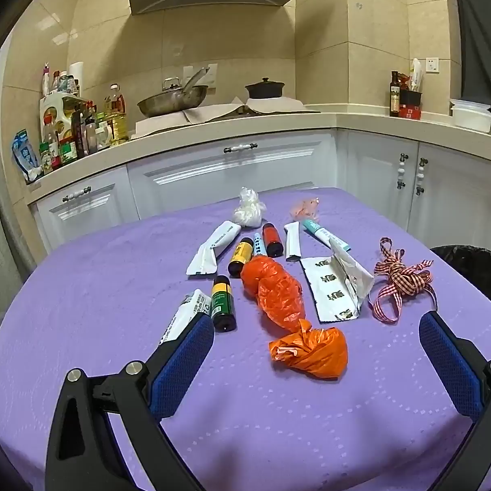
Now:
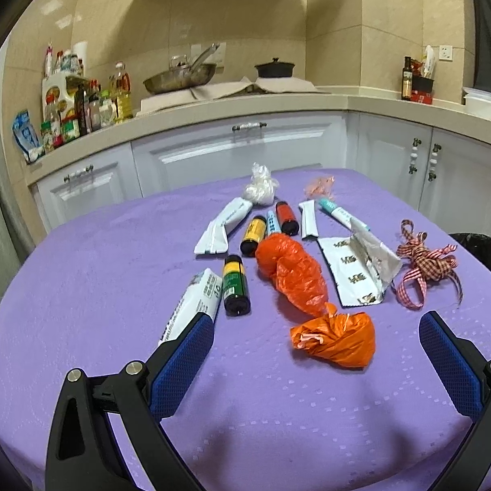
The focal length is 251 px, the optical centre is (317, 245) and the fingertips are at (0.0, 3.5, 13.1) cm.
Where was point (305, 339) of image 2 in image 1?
[281, 351]
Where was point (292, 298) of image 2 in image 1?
[271, 316]
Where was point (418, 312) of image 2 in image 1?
[393, 325]
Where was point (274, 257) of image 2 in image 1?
[256, 278]
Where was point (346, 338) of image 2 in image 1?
[317, 351]
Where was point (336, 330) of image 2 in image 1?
[310, 344]
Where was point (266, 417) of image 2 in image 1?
[248, 421]
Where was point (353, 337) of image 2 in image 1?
[324, 350]
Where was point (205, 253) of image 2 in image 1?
[196, 274]
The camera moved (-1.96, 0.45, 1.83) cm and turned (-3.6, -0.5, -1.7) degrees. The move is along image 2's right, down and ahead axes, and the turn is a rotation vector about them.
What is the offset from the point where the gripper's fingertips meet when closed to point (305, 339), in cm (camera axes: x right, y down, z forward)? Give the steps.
Same point in image 1: (281, 351)
Lens distortion: too large to triangulate
Depth ≈ 16.4 cm
Right of the camera ≈ -0.9 cm
Down from the camera ≈ 6.5 cm
From the fingertips = (right, down, depth) − fingertips = (-0.9, 6.5, 16.4) − (0.0, 3.5, 13.1) = (-0.9, 3.0, 3.3) cm
Would closing now pinch that exact spot? no
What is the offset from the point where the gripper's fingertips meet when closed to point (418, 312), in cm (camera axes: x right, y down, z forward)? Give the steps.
Same point in image 1: (393, 325)
Lens distortion: too large to triangulate
Depth ≈ 21.5 cm
Right of the camera ≈ 9.4 cm
Down from the camera ≈ 6.3 cm
From the fingertips = (right, down, depth) − fingertips = (9.4, 6.3, 21.5) − (0.0, 3.5, 13.1) = (9.4, 2.8, 8.4) cm
Would closing now pinch that exact spot? no
